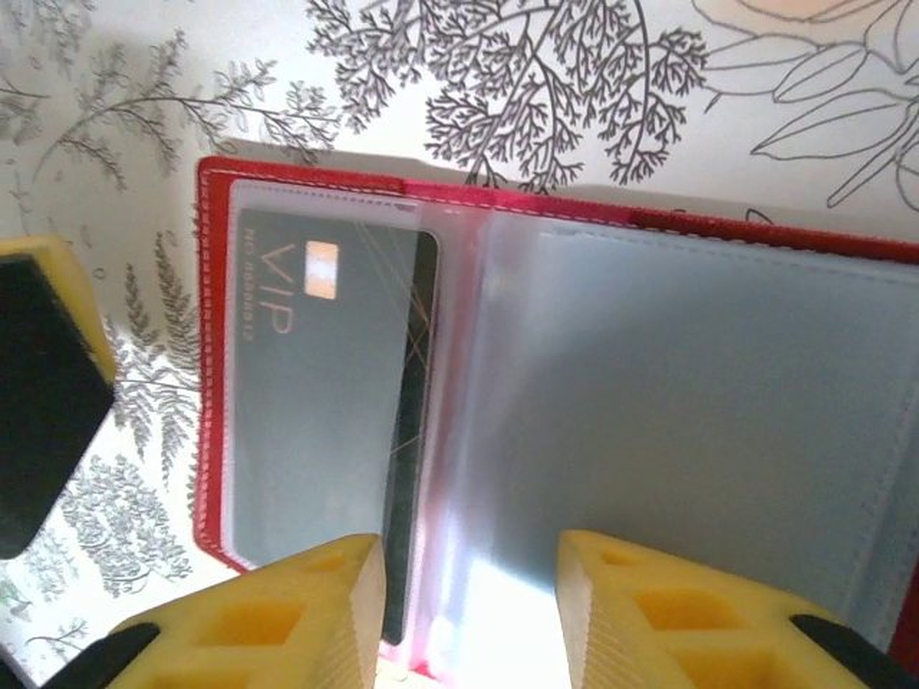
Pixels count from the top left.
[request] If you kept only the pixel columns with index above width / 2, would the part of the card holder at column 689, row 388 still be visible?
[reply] Yes.
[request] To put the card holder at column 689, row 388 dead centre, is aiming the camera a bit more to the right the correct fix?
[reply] Yes.
